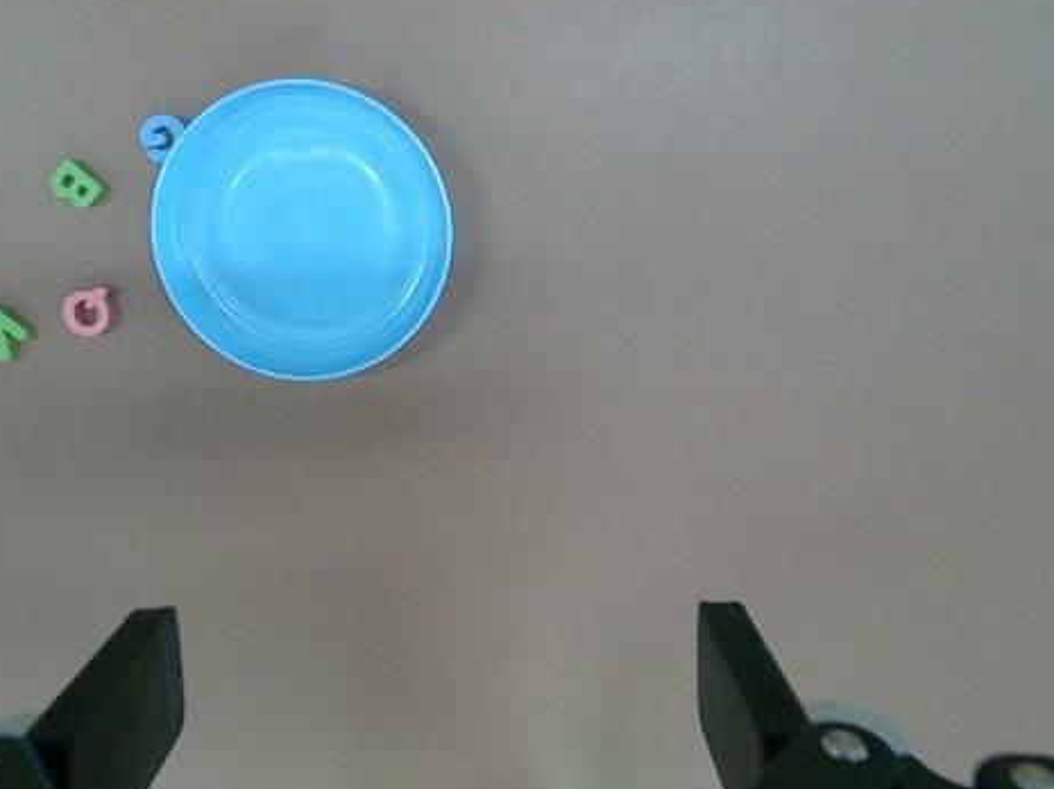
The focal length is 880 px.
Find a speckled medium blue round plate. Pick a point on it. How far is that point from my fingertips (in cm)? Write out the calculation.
Where the fingertips would meet: at (439, 620), depth ≈ 16.4 cm
Speckled medium blue round plate: at (302, 230), depth ≈ 59.4 cm
Forward = object depth - fingertip depth = 59.4 - 16.4 = 43.0 cm
Right of the fingertips ≈ -12.1 cm
Down from the fingertips ≈ -10.7 cm
Distance = sqrt(forward^2 + right^2 + down^2) = sqrt(43.0^2 + (-12.1)^2 + (-10.7)^2) = 45.9 cm
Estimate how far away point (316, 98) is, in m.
0.568
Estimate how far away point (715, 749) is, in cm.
13.7
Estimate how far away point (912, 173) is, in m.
0.583
